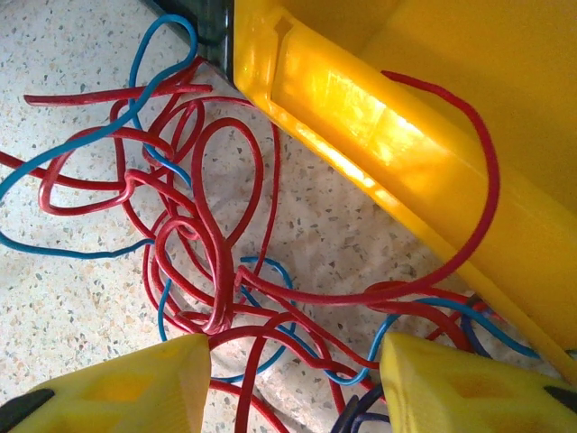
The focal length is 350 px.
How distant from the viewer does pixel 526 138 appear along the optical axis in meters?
0.100

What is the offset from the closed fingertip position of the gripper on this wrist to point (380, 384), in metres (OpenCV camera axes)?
(0.024, 0.011, 0.005)

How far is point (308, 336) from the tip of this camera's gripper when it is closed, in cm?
2.7

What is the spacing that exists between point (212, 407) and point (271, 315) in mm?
45

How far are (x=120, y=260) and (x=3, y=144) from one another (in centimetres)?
10.3

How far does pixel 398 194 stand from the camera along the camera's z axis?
8.2 cm

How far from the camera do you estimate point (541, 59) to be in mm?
101

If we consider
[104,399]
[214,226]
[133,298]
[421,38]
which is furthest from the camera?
[133,298]

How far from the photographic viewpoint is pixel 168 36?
0.502 feet

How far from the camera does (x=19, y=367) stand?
0.165m

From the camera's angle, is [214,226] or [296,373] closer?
[214,226]

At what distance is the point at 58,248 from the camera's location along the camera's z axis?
163 mm

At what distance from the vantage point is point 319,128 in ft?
0.288

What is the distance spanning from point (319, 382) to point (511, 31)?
0.408 ft

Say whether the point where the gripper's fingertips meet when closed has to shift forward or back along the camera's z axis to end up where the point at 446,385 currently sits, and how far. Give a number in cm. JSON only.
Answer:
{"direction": "back", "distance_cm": 2.8}

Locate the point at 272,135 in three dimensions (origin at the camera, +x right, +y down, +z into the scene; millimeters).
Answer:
(-6, -31, 132)

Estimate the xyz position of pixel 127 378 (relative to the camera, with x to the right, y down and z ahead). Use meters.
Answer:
(-0.033, 0.033, 0.072)

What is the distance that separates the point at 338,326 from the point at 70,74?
172 millimetres

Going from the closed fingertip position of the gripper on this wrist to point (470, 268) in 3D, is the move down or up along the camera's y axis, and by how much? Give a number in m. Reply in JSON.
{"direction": "up", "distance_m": 0.024}

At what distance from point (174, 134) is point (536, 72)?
0.415ft

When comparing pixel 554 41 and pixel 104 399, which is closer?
pixel 104 399

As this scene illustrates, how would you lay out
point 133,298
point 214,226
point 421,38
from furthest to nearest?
point 133,298, point 421,38, point 214,226

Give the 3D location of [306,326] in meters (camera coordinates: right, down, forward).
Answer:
(0.005, 0.034, 0.113)

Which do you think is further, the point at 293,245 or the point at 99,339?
the point at 99,339

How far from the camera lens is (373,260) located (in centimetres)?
11.5

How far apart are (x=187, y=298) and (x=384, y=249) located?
0.252ft

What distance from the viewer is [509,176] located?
0.227 ft
